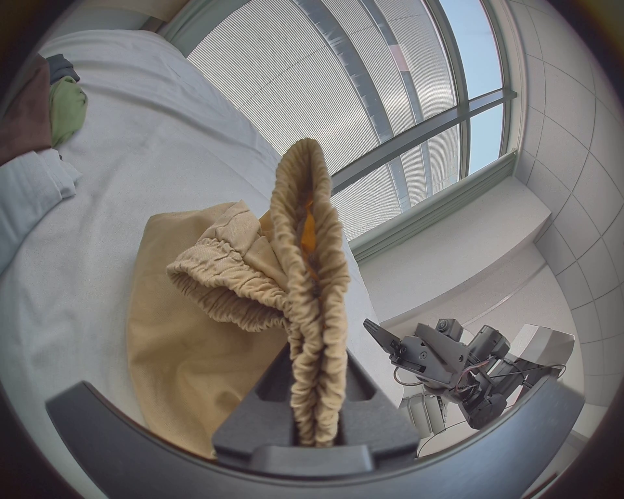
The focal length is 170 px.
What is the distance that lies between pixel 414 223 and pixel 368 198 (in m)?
0.69

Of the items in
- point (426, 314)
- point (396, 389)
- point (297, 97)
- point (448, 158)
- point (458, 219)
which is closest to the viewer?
point (396, 389)

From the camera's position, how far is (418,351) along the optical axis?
0.598ft

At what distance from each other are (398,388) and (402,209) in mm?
1638

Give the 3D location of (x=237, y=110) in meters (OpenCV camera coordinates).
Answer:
(-0.393, -0.730, 0.682)

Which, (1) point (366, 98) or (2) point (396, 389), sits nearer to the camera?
(2) point (396, 389)

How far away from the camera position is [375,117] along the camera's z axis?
1014mm

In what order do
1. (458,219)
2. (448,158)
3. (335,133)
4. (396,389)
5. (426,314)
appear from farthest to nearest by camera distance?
(426,314)
(458,219)
(448,158)
(335,133)
(396,389)

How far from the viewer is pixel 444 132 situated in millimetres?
1070

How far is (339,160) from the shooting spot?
1.26 m

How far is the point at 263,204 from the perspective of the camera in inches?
17.79

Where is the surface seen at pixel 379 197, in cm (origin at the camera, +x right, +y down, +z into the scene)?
(64.4, -50.3, 151.2)

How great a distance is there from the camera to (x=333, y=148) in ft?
3.83

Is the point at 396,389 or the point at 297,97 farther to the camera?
the point at 297,97

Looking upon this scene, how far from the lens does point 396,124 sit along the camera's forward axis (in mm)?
1075

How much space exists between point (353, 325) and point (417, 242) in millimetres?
1731

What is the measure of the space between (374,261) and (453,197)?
120.5 cm

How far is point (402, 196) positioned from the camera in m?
1.54

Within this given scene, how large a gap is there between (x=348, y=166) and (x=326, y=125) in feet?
1.32

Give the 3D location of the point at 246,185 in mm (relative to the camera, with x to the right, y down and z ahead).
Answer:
(-175, -175, 419)

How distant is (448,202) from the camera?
1.57m

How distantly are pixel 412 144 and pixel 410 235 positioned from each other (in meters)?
1.07
